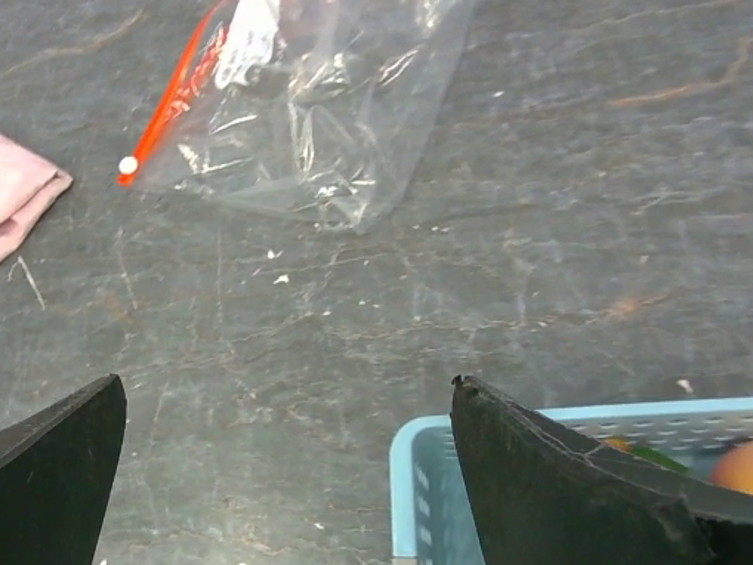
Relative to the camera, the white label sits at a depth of 48 centimeters.
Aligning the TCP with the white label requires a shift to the left.
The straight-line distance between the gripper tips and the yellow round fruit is 25 centimeters.
